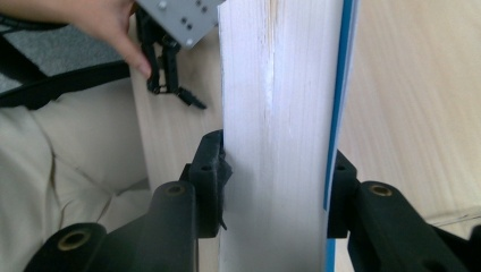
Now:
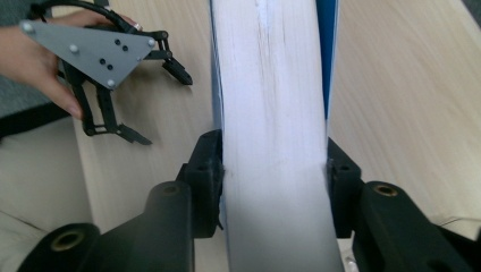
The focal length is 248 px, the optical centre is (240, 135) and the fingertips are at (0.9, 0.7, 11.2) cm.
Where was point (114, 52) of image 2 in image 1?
[194, 12]
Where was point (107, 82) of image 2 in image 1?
[186, 41]
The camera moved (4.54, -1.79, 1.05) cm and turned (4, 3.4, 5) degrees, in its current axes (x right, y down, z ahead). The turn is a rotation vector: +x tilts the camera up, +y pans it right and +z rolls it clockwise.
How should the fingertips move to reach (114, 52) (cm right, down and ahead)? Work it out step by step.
In image 1: (194, 12)
Lens distortion: small
Corrected for the turn = (194, 12) rotated by (-4, -3.4, -5) degrees = (171, 36)
Parallax in x = 171 - 114 = 57 px
Pixels from centre = 171 - 240 = -69 px
Depth = (focal length * move right - pixels from centre * move ahead) / parallax = (248 * 4.54 - (-69) * 1.05) / 57 = (1125.92 - (-72.45)) / 57 = 1198.37 / 57 = 21.0 cm
Right of the camera: about -10.8 cm
Down from the camera: about -7.1 cm
Offset = (right, down, depth) - fingertips = (-10.8, -7.1, 21.0) - (0.9, 0.7, 11.2) = (-11.7, -7.8, 9.8) cm
Between the fingers? no
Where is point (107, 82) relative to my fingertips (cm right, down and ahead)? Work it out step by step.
In image 1: (186, 41)
Lens distortion: small
Corrected for the turn = (186, 41) rotated by (-4, -3.4, -5) degrees = (165, 65)
Parallax in x = 165 - 107 = 58 px
Pixels from centre = 165 - 240 = -75 px
Depth = (focal length * move right - pixels from centre * move ahead) / parallax = (248 * 4.54 - (-75) * 1.05) / 58 = (1125.92 - (-78.75)) / 58 = 1204.67 / 58 = 20.8 cm
Right of the camera: about -11.2 cm
Down from the camera: about -4.6 cm
Offset = (right, down, depth) - fingertips = (-11.2, -4.6, 20.8) - (0.9, 0.7, 11.2) = (-12.1, -5.3, 9.6) cm
Between the fingers? no
